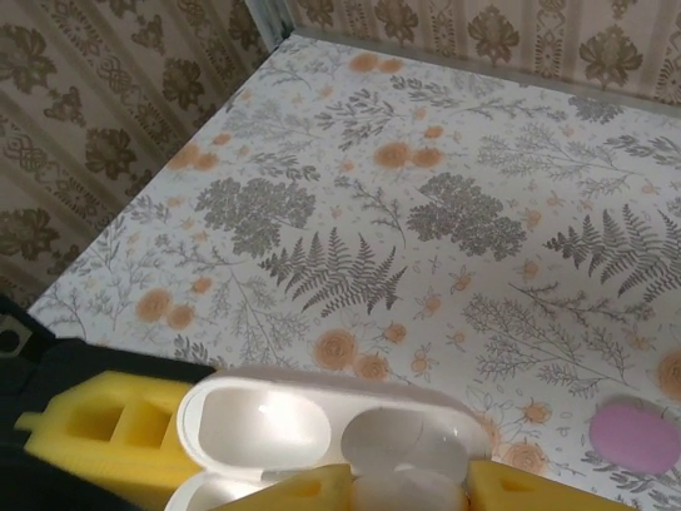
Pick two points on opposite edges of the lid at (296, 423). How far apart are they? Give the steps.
Physical span ≈ 5.6 cm
Endpoints: (177, 423), (480, 423)
Apparent span = 480 - 177 = 303 px
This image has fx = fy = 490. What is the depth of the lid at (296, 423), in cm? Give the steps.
Distance = focal length × physical span / apparent span = 490 × 5.6 / 303 = 9.1 cm
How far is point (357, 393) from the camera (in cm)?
8.9
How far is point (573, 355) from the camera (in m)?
0.402
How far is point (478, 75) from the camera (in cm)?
59.1
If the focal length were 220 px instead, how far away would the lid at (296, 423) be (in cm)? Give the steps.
Distance = focal length × physical span / apparent span = 220 × 5.6 / 303 = 4.1 cm
